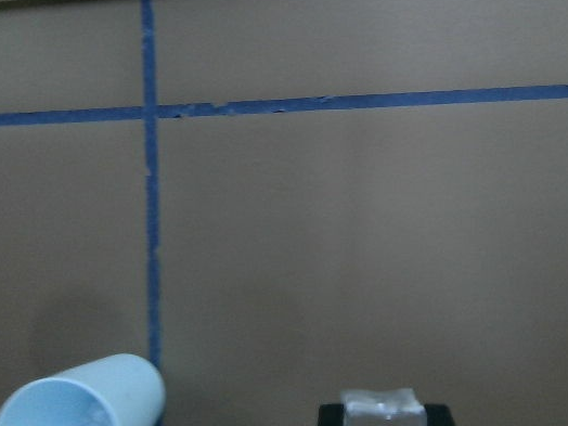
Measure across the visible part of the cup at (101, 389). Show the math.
Actual size ≈ 9.0 cm
Endpoints: (18, 389), (164, 389)
Apparent size = 164 − 18 = 146 px
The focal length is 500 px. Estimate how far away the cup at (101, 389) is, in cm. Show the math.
Distance from the camera = focal length × actual size ÷ apparent size = 500 × 9.0 ÷ 146 = 30.8 cm
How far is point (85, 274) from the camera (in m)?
0.37
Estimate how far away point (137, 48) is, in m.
0.38
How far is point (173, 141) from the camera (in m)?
0.38
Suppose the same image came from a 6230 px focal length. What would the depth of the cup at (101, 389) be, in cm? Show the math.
Distance from the camera = focal length × actual size ÷ apparent size = 6230 × 9.0 ÷ 146 = 384.0 cm
